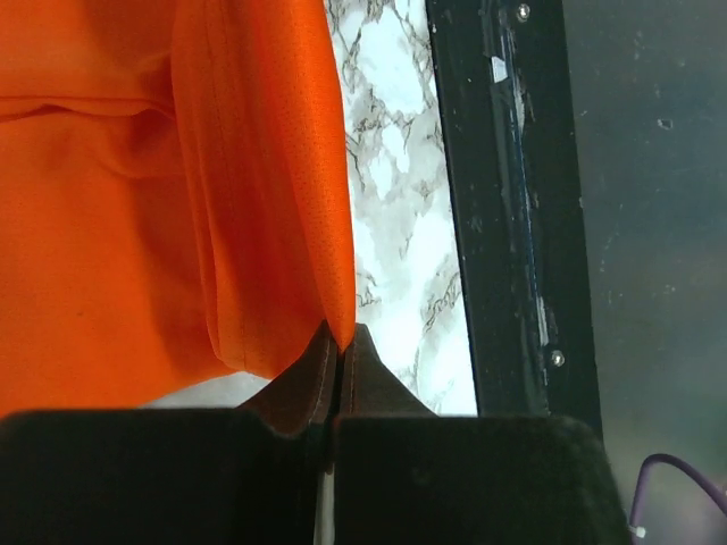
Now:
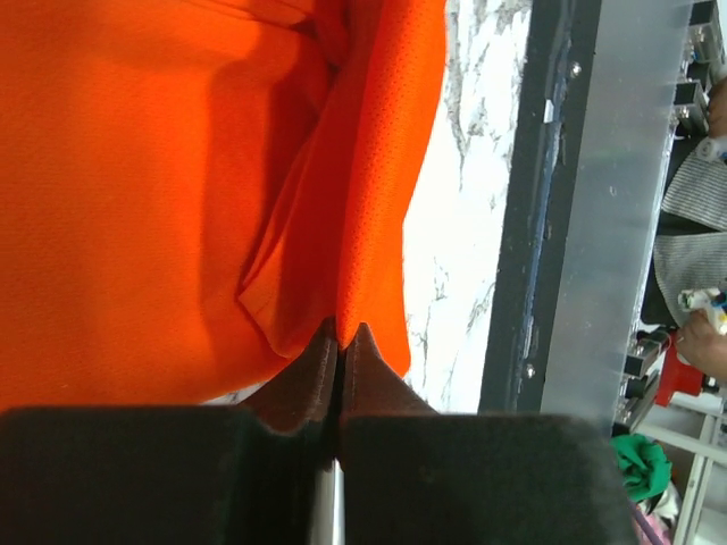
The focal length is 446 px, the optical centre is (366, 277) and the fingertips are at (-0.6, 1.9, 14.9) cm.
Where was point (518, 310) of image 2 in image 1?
[518, 293]
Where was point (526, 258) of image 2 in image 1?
[512, 235]
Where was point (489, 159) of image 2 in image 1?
[402, 147]
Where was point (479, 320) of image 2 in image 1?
[444, 316]
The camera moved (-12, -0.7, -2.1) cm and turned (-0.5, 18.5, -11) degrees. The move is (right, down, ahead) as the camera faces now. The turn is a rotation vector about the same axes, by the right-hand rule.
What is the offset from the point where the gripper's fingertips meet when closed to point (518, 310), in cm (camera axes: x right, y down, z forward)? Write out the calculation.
Same point in image 1: (518, 293)
Lens distortion: small
Without the rotation = (518, 293) rotated by (0.5, -18.5, 11) degrees = (364, 302)
Disparity in x = 364 - 518 = -154 px
Pixels from centre = 364 - 366 = -2 px
Depth = (focal length * move right - pixels from centre * move ahead) / disparity = (446 * (-12) - (-2) * (-2.1)) / (-154) = (-5352 - 4.2) / (-154) = -5356.2 / (-154) = 34.8 cm
Right of the camera = (x - centre x) * depth / focal length = (518 - 366) * 34.8 / 446 = 11.9 cm
Down from the camera = (y - centre y) * depth / focal length = (310 - 277) * 34.8 / 446 = 2.6 cm
Offset = (right, down, depth) - fingertips = (11.9, 2.6, 34.8) - (-0.6, 1.9, 14.9) = (12.5, 0.7, 19.9) cm
Between the fingers? no
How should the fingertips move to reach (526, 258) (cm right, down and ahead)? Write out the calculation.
Same point in image 1: (512, 235)
Lens distortion: small
Without the rotation = (512, 235) rotated by (0.5, -18.5, 11) degrees = (369, 247)
Disparity in x = 369 - 526 = -157 px
Pixels from centre = 369 - 366 = 3 px
Depth = (focal length * move right - pixels from centre * move ahead) / disparity = (446 * (-12) - 3 * (-2.1)) / (-157) = (-5352 - (-6.3)) / (-157) = -5345.7 / (-157) = 34.0 cm
Right of the camera = (x - centre x) * depth / focal length = (526 - 366) * 34.0 / 446 = 12.2 cm
Down from the camera = (y - centre y) * depth / focal length = (258 - 277) * 34.0 / 446 = -1.4 cm
Offset = (right, down, depth) - fingertips = (12.2, -1.4, 34.0) - (-0.6, 1.9, 14.9) = (12.8, -3.3, 19.1) cm
Between the fingers? no
